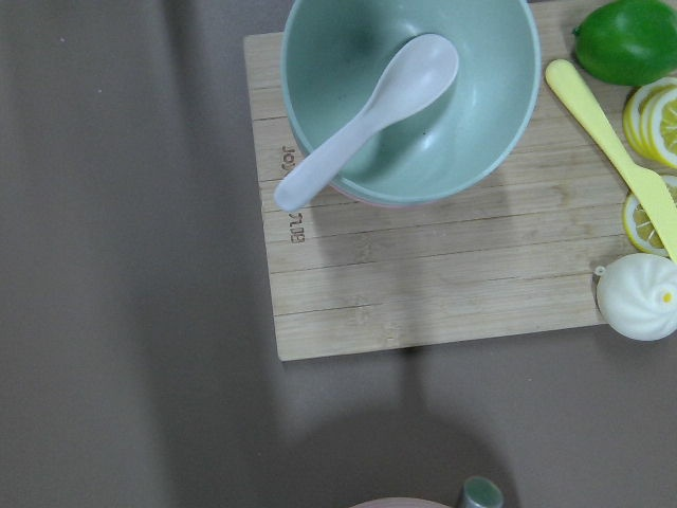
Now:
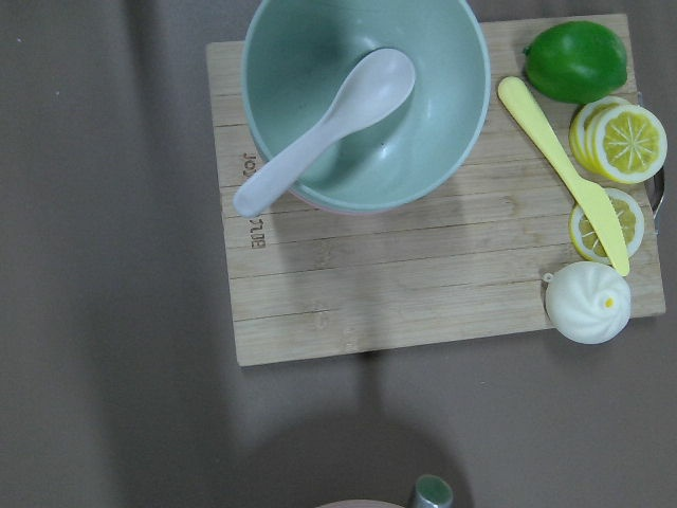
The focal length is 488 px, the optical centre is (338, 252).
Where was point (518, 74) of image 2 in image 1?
[567, 57]
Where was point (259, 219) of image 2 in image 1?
[299, 213]
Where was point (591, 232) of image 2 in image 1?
[647, 222]
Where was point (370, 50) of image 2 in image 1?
[412, 36]
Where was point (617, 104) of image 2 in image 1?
[674, 85]
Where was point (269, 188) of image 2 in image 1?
[310, 182]
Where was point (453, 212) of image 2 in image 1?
[498, 203]
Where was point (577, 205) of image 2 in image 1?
[631, 194]
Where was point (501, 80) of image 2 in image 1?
[549, 64]
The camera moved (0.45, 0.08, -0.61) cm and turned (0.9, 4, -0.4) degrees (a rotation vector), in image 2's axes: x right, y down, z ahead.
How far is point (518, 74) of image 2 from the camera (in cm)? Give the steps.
In image 1: (567, 57)
Lens distortion: small
Without the rotation = (567, 57) rotated by (-0.9, -4, 0.4) degrees = (527, 73)
Disparity in x = 527 − 518 = 9 px, too small to triangulate
Depth ≈ 37.7 cm
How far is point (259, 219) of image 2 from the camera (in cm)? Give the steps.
In image 1: (299, 213)
Lens distortion: small
Without the rotation = (299, 213) rotated by (-0.9, -4, 0.4) degrees = (265, 220)
Disparity in x = 265 − 259 = 6 px, too small to triangulate
Depth ≈ 36.0 cm
